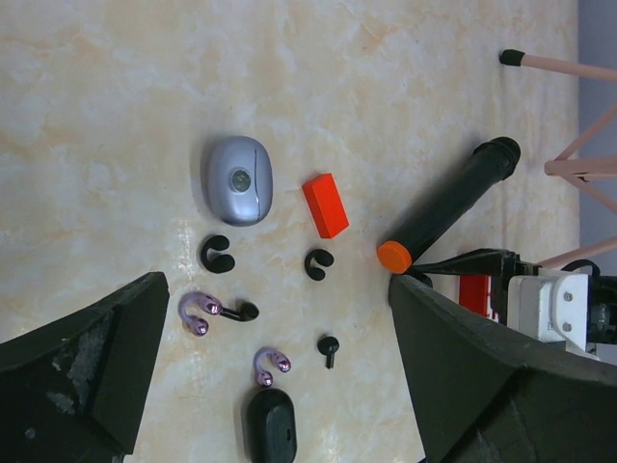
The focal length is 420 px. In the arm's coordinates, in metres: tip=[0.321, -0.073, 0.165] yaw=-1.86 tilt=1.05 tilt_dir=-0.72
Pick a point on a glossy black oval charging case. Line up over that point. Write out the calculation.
Glossy black oval charging case: pixel (270, 410)
Where the gripper would land: (140, 267)
Error right in the image ≈ 0.094 m
Error up in the image ≈ -0.109 m
Image right, in the arm's axes = (cos(yaw), sin(yaw)) = (cos(-1.86), sin(-1.86)) = (-0.285, -0.958)
Image up, in the arm's axes = (-sin(yaw), cos(yaw)) = (0.958, -0.285)
Move = error right · image right + error up · image up = 0.094 · (-0.285, -0.958) + (-0.109) · (0.958, -0.285) = (-0.131, -0.059) m
New position = tip + move = (0.321, -0.073) + (-0.131, -0.059) = (0.190, -0.132) m
Distance to move = √((-0.131)² + (-0.059)²) = 0.144 m
Lined up before the move (within 0.02 m)? 0.144 ≥ 0.02, so no
